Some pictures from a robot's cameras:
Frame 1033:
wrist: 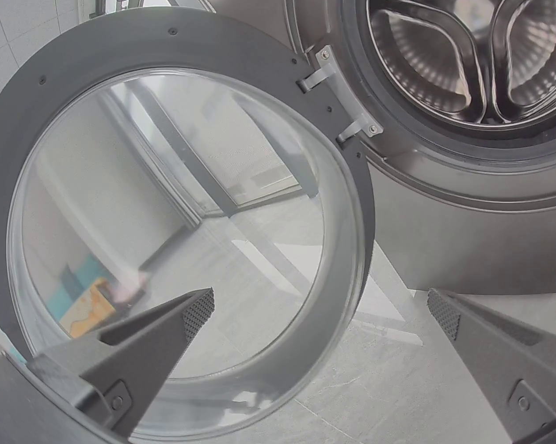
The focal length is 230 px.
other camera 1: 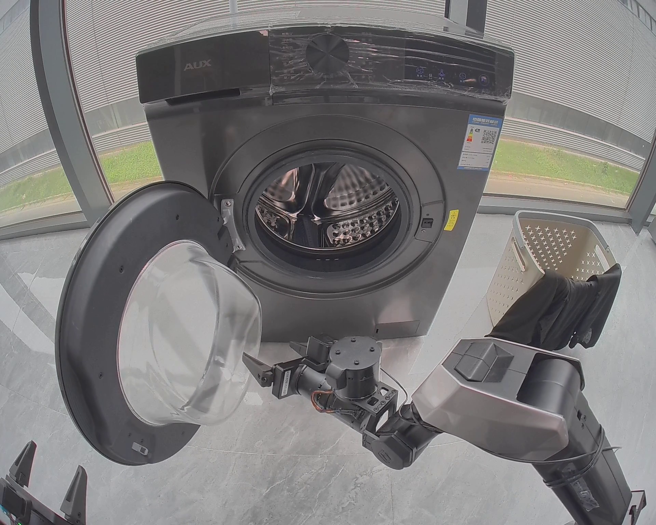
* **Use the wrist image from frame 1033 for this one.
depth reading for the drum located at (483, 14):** 196 mm
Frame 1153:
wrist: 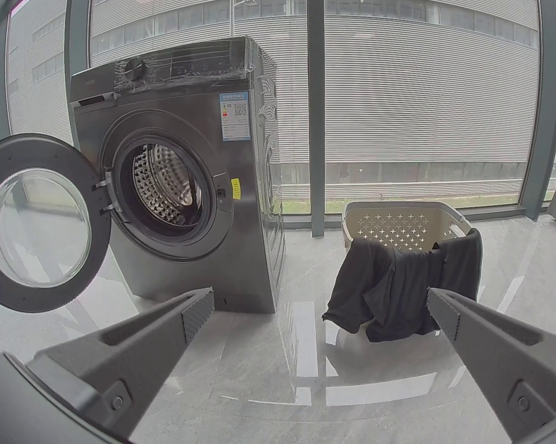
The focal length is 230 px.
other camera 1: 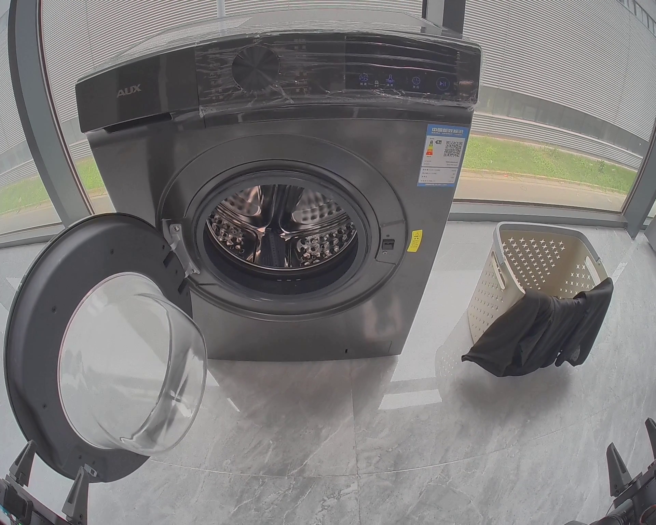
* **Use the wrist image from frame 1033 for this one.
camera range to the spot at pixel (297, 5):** 190 mm
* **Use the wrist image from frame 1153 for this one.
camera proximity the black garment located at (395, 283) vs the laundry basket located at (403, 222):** the black garment
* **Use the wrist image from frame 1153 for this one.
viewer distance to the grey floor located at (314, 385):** 570 mm
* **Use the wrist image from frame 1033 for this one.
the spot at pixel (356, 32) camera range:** 179 mm
